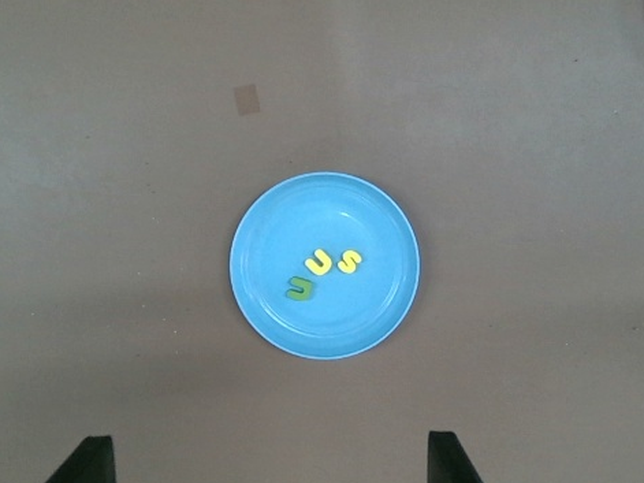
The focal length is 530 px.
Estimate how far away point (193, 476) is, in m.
0.61
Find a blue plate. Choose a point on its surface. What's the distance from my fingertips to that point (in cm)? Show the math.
Where the fingertips would meet: at (274, 445), depth ≈ 16.4 cm
Blue plate: at (338, 314), depth ≈ 57.8 cm
Forward = object depth - fingertip depth = 57.8 - 16.4 = 41.4 cm
Right of the fingertips ≈ 4.4 cm
Down from the fingertips ≈ 1.2 cm
Distance = sqrt(forward^2 + right^2 + down^2) = sqrt(41.4^2 + 4.4^2 + 1.2^2) = 41.7 cm
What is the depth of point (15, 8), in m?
0.55
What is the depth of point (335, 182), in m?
0.55
